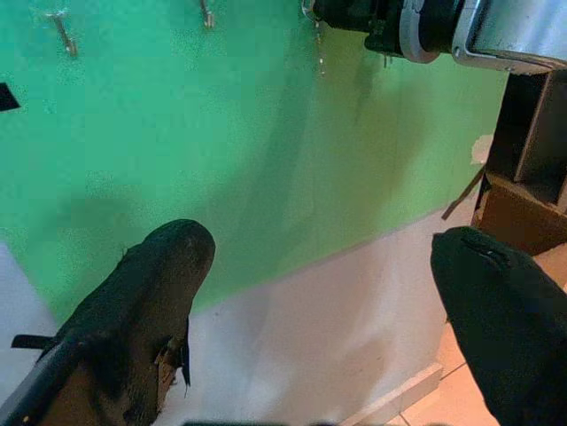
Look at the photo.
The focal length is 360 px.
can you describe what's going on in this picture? a gripper with two dark fingers is facing a surface that's green on top and whitish below, with a few small metal pieces sticking out near the top. part of a silver and black mechanical device reaches in from the upper right. there's brown furniture and some tiled floor along the right side.
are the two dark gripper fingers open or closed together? they're open, with a wide gap between them.
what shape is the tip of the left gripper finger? it's rounded, like a blunt thumb.
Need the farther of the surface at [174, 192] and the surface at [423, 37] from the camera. the surface at [174, 192]
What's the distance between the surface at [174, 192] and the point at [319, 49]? ~0.186 m
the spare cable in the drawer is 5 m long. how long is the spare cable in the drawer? 5 m
